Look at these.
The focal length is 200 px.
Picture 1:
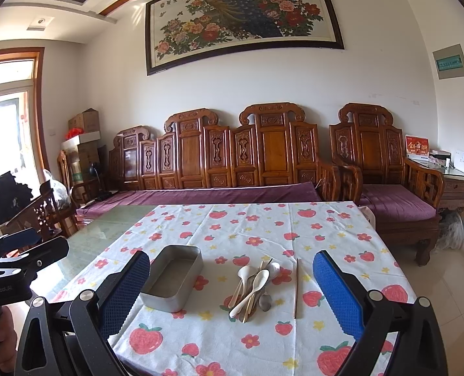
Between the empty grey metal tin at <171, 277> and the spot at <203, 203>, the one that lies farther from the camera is the spot at <203, 203>.
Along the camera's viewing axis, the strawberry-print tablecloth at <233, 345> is 0.29 metres out.
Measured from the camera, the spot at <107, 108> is 1.85 metres away.
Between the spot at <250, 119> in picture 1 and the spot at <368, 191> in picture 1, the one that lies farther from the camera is the spot at <250, 119> in picture 1.
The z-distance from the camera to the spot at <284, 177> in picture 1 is 1.50 metres.
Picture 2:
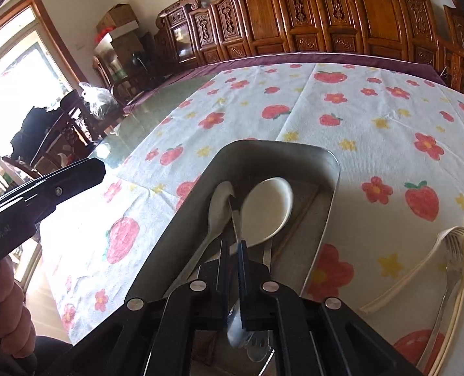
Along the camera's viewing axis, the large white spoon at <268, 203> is 0.18 metres out.
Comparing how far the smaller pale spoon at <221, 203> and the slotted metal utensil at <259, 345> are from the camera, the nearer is the slotted metal utensil.
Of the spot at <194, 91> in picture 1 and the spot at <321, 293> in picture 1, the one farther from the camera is the spot at <194, 91> in picture 1.
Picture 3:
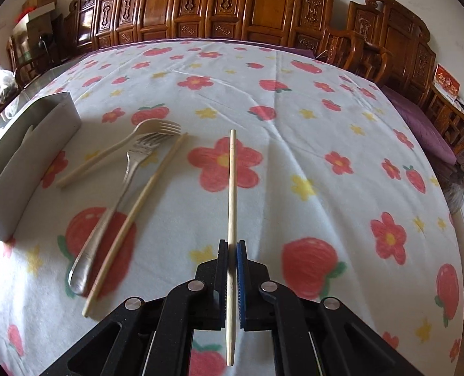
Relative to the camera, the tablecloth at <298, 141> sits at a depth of 0.21 metres.
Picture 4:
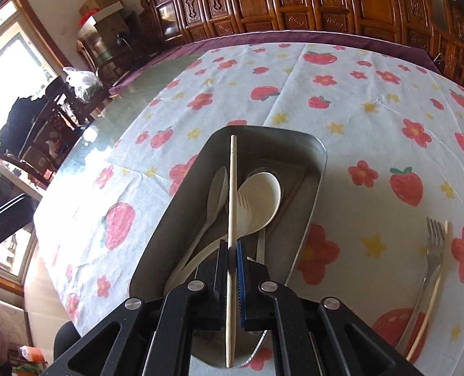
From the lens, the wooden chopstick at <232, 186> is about 0.15 metres away.
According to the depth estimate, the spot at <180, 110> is 0.37 metres from the camera.
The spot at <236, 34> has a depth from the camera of 0.98 metres.
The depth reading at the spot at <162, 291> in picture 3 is 0.11 metres.
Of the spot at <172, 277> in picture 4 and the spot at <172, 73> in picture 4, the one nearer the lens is the spot at <172, 277> in picture 4.
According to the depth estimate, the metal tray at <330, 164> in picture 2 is 0.16 metres from the camera.
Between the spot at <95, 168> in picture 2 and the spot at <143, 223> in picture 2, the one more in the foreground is the spot at <95, 168> in picture 2.
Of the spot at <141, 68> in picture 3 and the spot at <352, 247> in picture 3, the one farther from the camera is the spot at <141, 68> in picture 3.
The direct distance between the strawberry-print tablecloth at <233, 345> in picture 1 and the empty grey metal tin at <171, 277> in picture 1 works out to 0.27 metres.
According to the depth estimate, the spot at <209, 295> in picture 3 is 0.07 metres from the camera.
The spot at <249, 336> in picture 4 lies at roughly 0.14 metres from the camera.
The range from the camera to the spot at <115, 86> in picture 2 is 1.25 metres.
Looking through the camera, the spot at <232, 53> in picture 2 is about 1.15 metres away.
